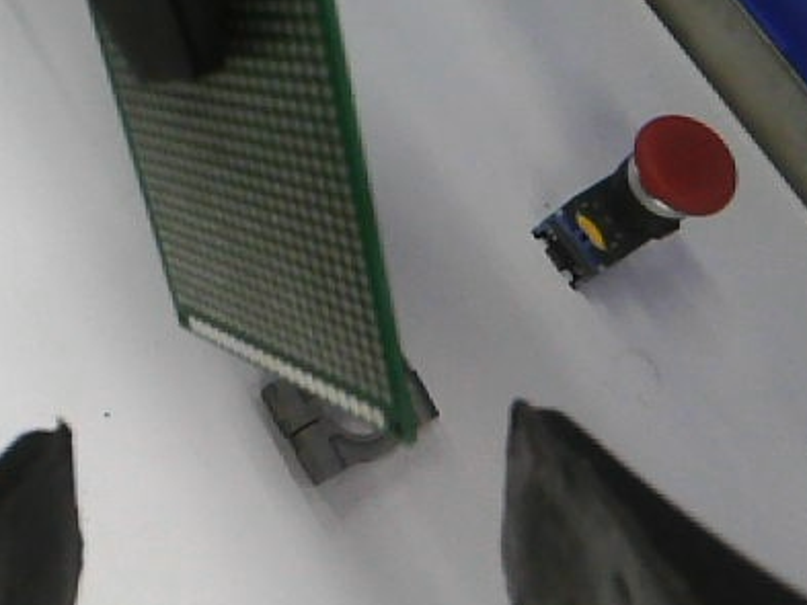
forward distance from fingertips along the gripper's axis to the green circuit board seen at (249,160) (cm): 3.9
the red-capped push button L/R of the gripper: right
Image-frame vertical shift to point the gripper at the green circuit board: up
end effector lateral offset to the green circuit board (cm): 0.7 left
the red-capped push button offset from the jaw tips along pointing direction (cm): 23.9
